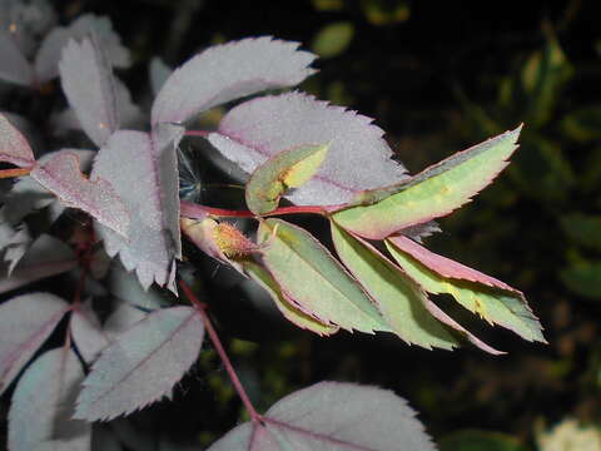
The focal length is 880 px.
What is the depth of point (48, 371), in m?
0.154
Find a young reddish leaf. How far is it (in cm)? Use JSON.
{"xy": [311, 128], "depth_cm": 13.5}
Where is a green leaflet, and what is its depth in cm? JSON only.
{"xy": [428, 189], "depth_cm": 11.9}
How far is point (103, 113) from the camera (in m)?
0.153
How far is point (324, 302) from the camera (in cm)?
12.5
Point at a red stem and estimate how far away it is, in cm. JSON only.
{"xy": [244, 213], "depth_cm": 13.1}
